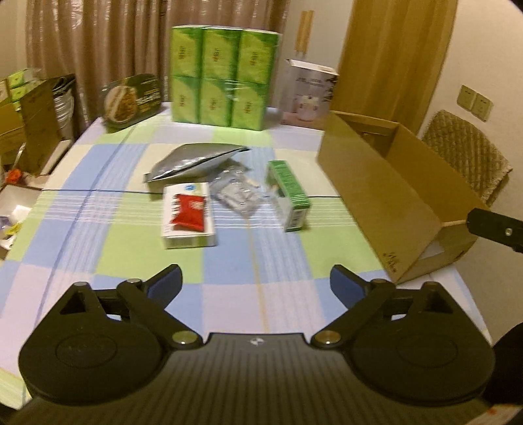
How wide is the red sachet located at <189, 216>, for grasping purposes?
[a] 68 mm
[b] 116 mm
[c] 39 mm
c
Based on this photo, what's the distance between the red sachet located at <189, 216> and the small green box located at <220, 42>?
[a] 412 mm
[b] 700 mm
a
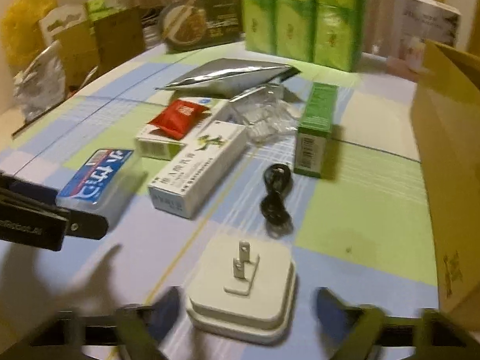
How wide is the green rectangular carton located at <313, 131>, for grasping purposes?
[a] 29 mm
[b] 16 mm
a
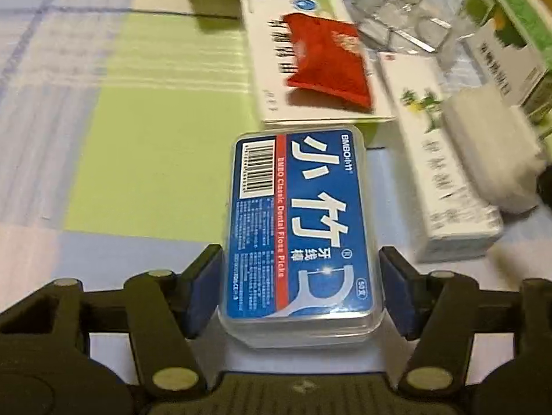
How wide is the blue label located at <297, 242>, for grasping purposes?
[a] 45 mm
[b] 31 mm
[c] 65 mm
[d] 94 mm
a
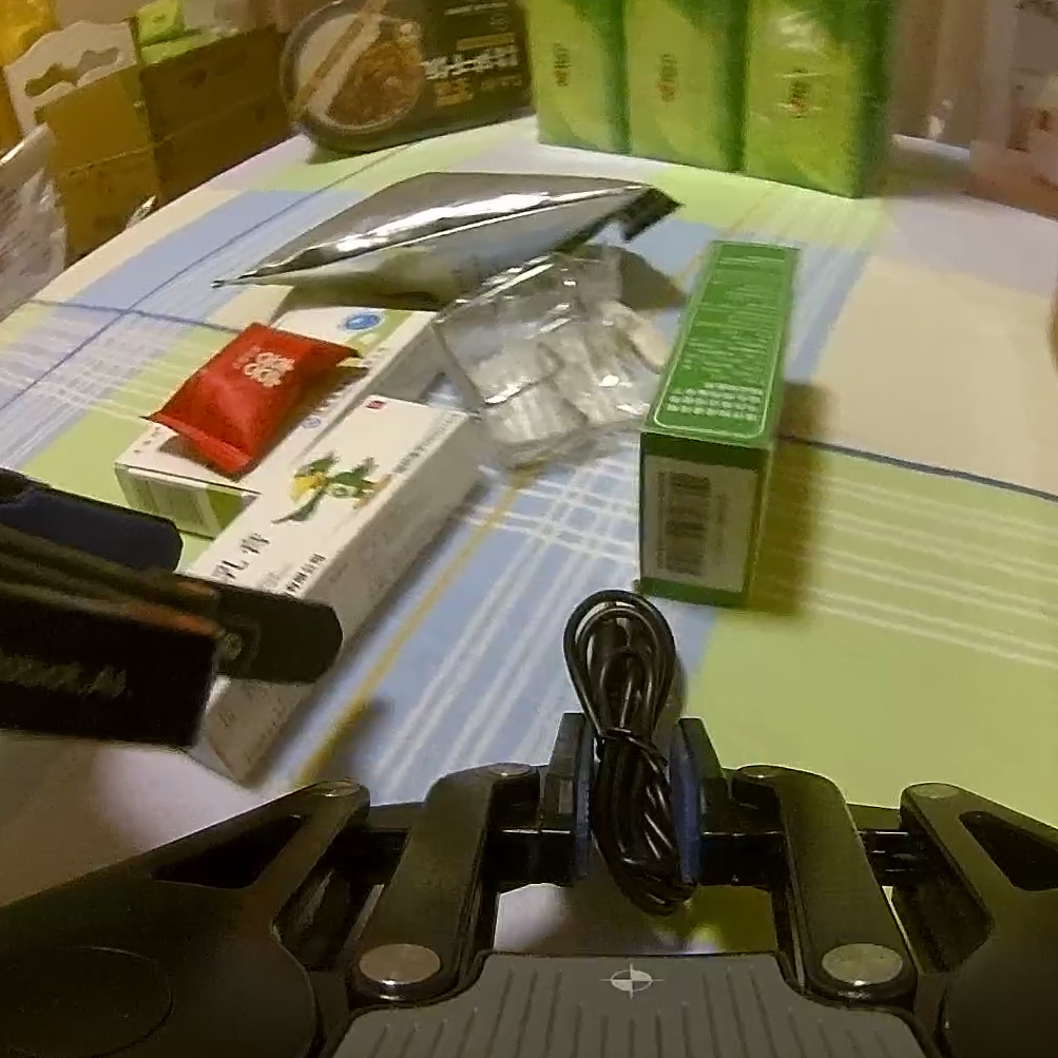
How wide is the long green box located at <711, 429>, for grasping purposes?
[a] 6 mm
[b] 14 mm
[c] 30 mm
c
